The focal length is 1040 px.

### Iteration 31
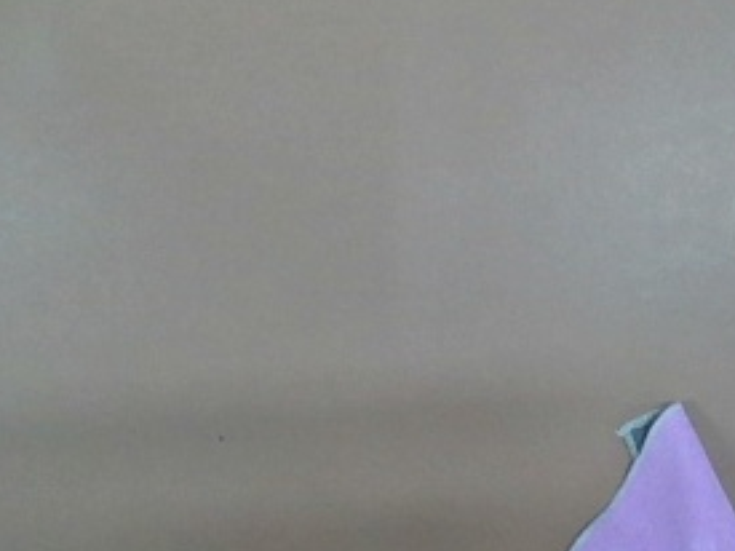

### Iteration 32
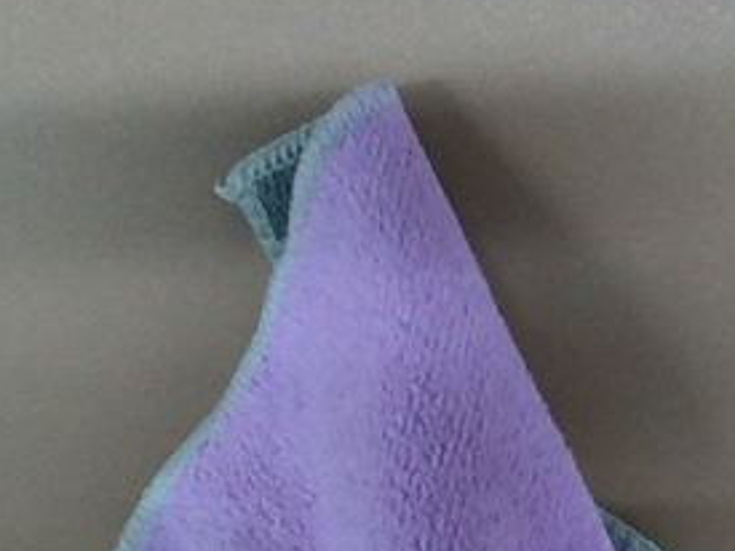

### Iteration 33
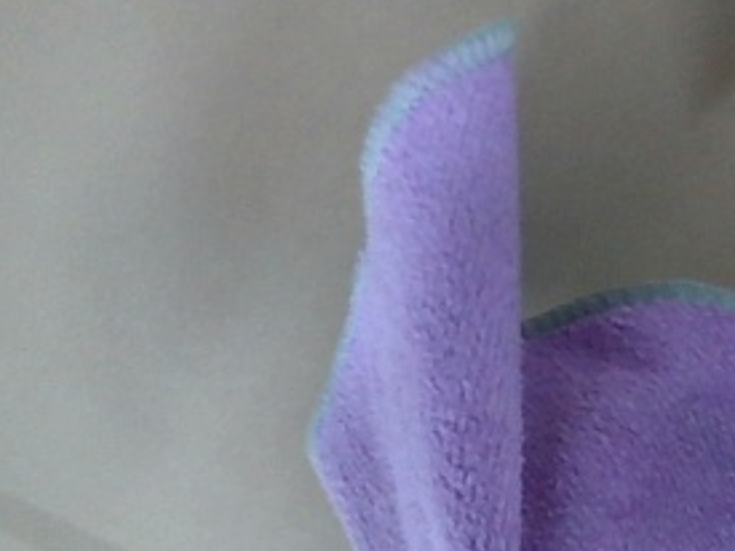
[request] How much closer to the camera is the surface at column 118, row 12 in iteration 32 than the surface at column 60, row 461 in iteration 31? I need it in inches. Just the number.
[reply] 18
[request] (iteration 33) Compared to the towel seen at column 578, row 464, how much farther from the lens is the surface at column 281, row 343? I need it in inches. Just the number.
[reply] 10
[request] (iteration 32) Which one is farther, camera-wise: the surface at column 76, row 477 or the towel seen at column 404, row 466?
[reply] surface at column 76, row 477
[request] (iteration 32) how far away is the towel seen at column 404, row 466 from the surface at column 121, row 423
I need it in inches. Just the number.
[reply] 3
